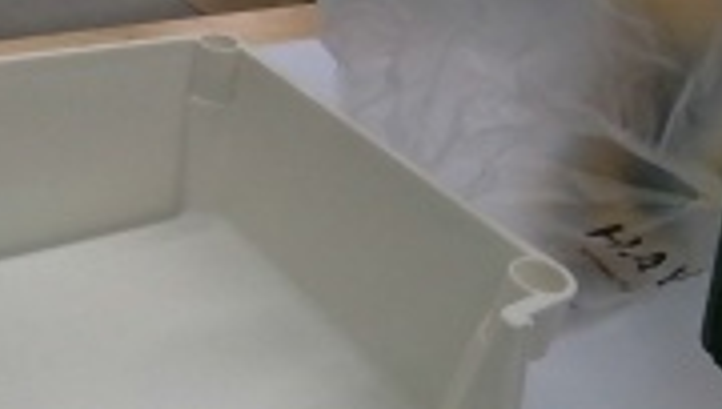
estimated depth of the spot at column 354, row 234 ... 0.32 m
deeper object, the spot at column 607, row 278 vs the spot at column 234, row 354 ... The spot at column 607, row 278
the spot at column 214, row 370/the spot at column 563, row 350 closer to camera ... The spot at column 214, row 370
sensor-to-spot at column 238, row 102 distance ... 0.36 m
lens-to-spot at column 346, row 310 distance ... 0.33 m
